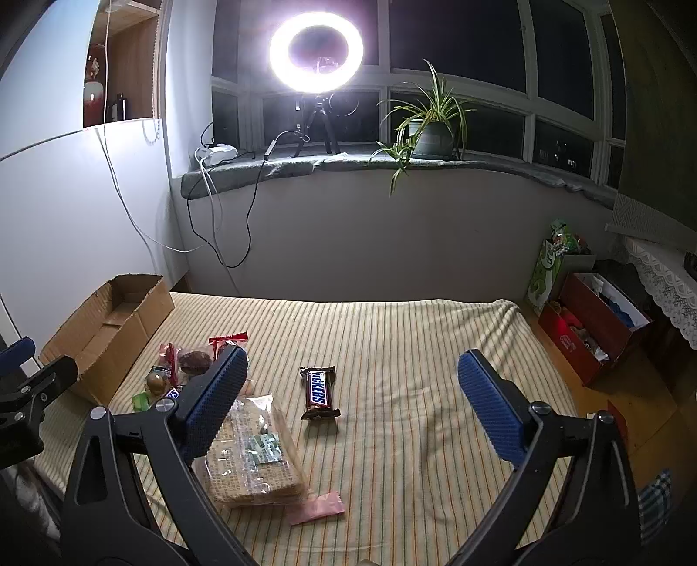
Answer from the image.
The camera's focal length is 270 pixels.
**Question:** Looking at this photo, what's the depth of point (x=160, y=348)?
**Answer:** About 30.9cm from the camera.

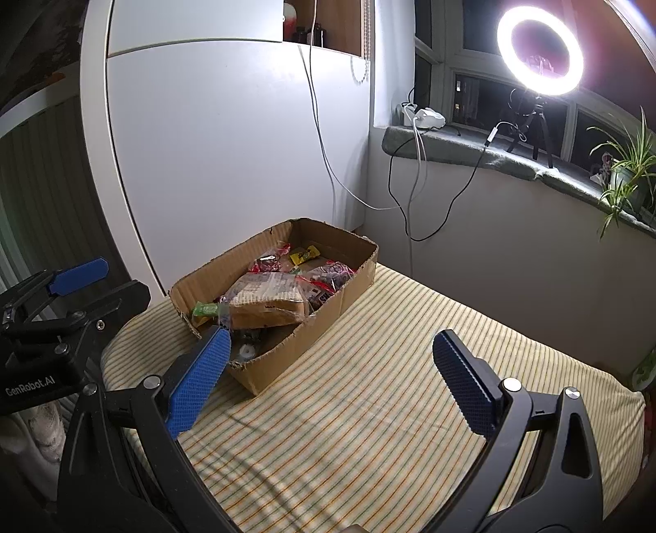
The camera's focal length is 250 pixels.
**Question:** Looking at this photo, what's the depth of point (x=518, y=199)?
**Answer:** About 46.9cm from the camera.

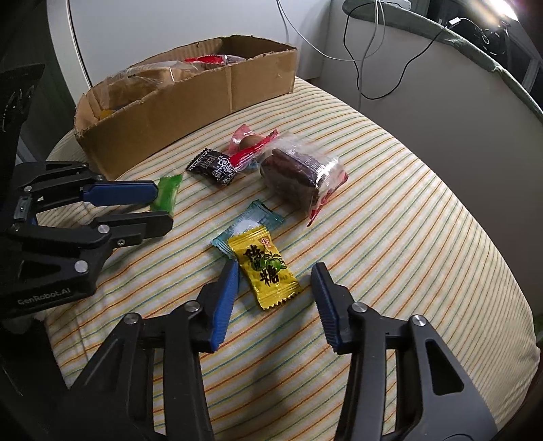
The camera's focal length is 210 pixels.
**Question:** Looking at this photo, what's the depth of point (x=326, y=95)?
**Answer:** About 24.6cm from the camera.

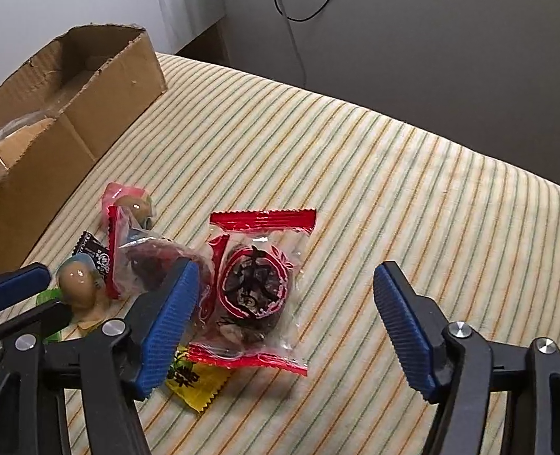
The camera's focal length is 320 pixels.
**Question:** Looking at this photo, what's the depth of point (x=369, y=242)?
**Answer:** About 17.7cm from the camera.

